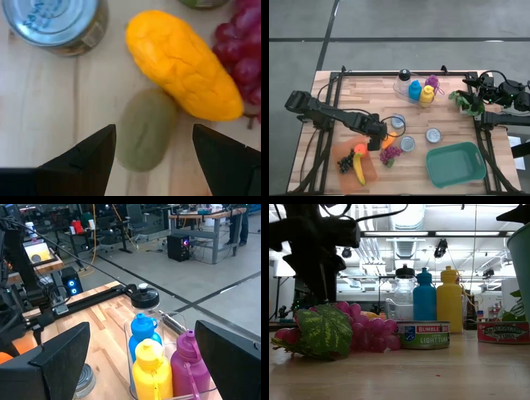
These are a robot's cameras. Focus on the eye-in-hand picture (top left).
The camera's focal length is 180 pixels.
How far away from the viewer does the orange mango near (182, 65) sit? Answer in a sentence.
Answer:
Along the camera's viewing axis, the orange mango near (182, 65) is 12.3 cm out.
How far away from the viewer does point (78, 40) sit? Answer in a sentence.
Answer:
Along the camera's viewing axis, point (78, 40) is 14.9 cm out.
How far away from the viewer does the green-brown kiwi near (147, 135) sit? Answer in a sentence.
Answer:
Along the camera's viewing axis, the green-brown kiwi near (147, 135) is 14.3 cm out.
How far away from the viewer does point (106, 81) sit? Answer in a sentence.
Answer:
Along the camera's viewing axis, point (106, 81) is 17.8 cm out.
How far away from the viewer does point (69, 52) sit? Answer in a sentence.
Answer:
Along the camera's viewing axis, point (69, 52) is 16.5 cm out.
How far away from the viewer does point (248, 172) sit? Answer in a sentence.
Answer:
Along the camera's viewing axis, point (248, 172) is 5.9 cm out.
